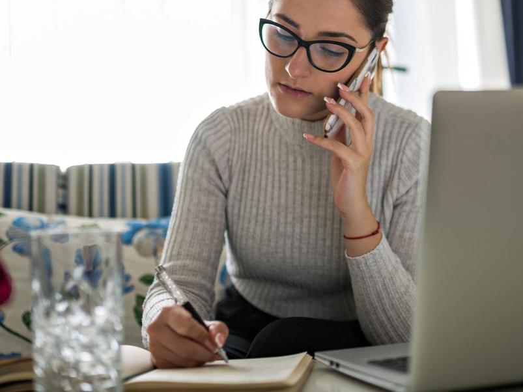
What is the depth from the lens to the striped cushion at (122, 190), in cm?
200.2
